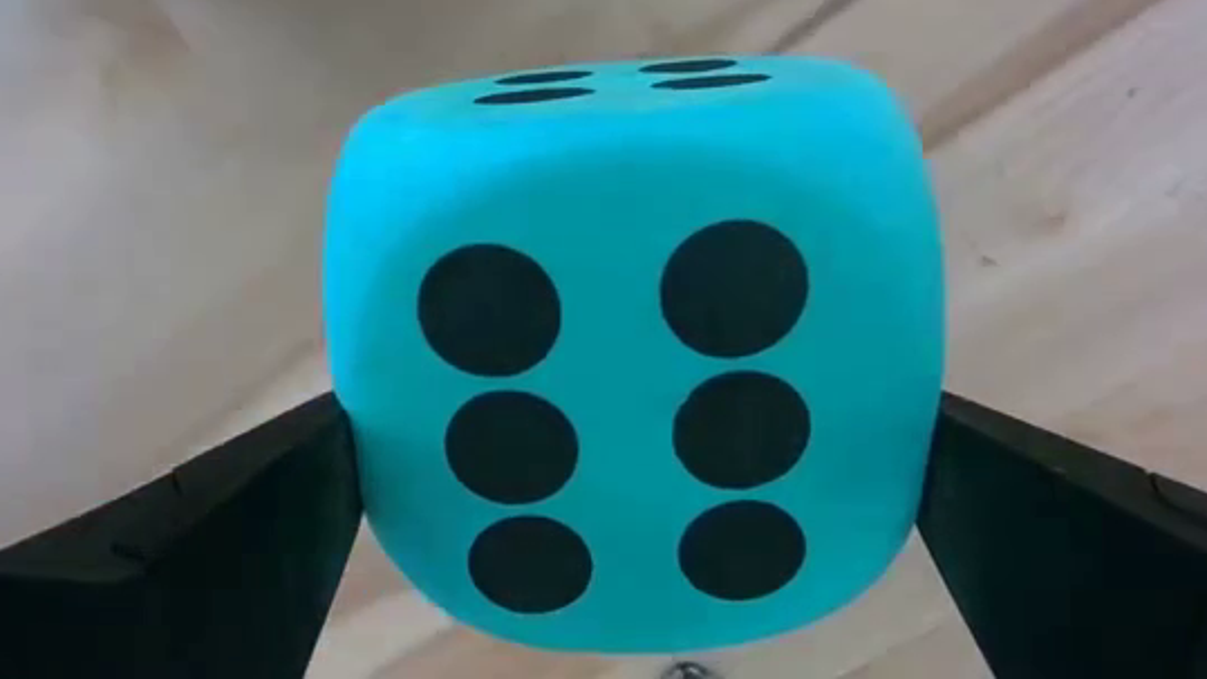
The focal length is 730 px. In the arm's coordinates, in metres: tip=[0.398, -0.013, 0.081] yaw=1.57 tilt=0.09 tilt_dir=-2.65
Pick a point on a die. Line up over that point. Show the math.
Die: pixel (637, 245)
Spot straight below the gripper: (637, 408)
Offset right in the image ≈ -0.001 m
Offset up in the image ≈ 0.029 m
Image right, in the arm's axes = (cos(yaw), sin(yaw)) = (cos(1.57), sin(1.57)) = (0.001, 1.000)
Image up, in the arm's axes = (-sin(yaw), cos(yaw)) = (-1.000, 0.001)
Move = offset right * image right + offset up * image up = -0.001 * (0.001, 1.000) + 0.029 * (-1.000, 0.001) = (-0.029, -0.001) m
Target = tip + move = (0.398, -0.013) + (-0.029, -0.001) = (0.369, -0.014) m
Length of the move = sqrt((-0.029)^2 + (-0.001)^2) = 0.029 m
Lined up to begin with (within 0.02 m)? 0.029 >= 0.02, so no
